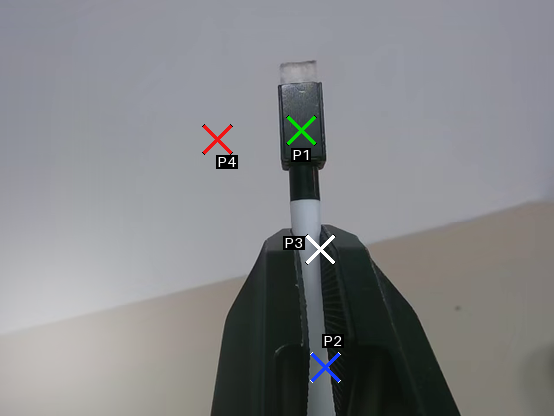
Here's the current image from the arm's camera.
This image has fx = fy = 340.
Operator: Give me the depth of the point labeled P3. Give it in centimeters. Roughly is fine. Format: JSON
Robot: {"estimate_cm": 9}
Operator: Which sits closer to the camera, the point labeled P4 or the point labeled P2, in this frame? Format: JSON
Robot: {"estimate": "point labeled P2"}
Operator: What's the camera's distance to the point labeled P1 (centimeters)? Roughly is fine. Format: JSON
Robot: {"estimate_cm": 10}
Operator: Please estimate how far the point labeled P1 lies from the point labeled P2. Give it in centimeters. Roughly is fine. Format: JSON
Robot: {"estimate_cm": 7}
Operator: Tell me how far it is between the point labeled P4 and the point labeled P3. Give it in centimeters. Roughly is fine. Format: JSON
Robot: {"estimate_cm": 43}
